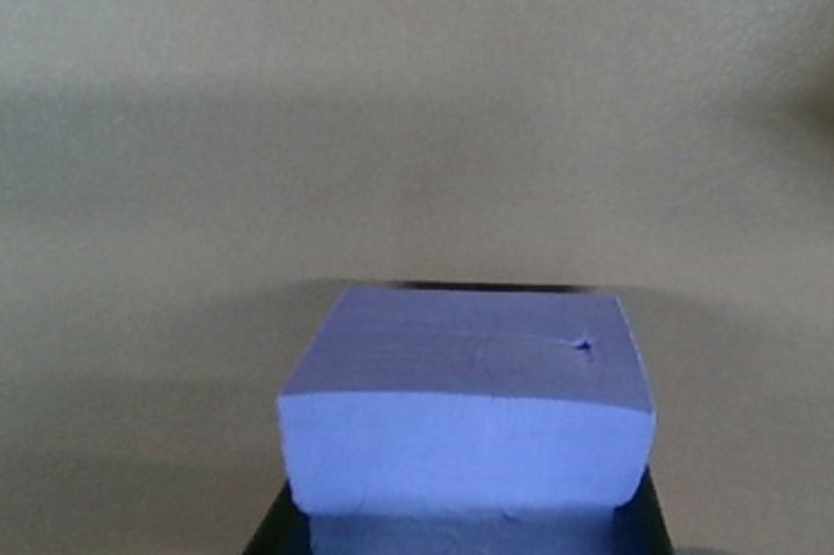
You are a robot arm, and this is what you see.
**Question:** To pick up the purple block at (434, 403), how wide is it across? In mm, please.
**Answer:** Approx. 58 mm.

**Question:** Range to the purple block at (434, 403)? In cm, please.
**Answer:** Approx. 13.4 cm.

